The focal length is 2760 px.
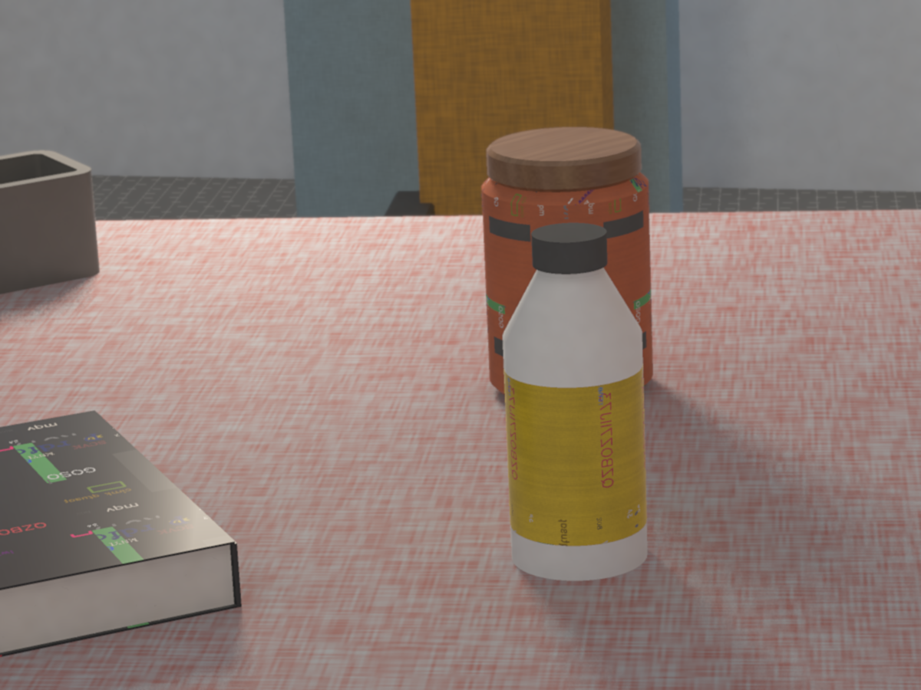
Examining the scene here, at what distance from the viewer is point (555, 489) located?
3.613ft

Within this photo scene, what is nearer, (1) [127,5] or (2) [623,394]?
(2) [623,394]

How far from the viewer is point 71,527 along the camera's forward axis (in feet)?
3.65

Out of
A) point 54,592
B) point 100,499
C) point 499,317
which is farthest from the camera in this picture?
point 499,317

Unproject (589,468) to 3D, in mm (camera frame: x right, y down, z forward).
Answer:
(51, 49, 1097)

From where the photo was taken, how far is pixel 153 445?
1292mm

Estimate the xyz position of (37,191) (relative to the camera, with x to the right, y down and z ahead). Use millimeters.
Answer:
(-238, -86, 1548)

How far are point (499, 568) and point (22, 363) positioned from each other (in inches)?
15.42

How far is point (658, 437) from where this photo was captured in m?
1.27

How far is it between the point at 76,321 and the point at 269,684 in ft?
1.66

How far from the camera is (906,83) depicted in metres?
4.55

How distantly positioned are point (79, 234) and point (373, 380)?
0.899 feet

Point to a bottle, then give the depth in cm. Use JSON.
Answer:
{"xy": [575, 415], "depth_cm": 109.0}

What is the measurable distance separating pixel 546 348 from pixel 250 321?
42.0 cm

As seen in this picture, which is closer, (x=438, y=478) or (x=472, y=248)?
(x=438, y=478)

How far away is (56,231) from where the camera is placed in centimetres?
156.0

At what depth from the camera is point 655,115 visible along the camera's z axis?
384.6cm

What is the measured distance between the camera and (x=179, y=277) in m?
1.57
